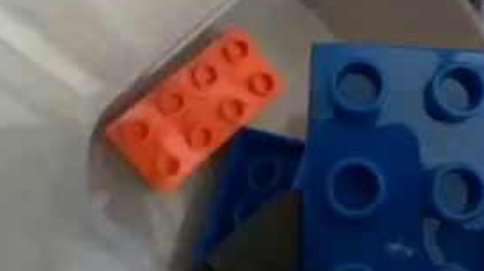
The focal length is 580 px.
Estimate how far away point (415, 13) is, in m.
0.223
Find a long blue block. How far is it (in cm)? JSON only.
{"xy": [398, 224], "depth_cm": 9.0}
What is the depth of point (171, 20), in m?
0.237
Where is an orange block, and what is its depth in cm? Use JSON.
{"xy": [192, 110], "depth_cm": 20.6}
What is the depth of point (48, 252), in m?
0.210
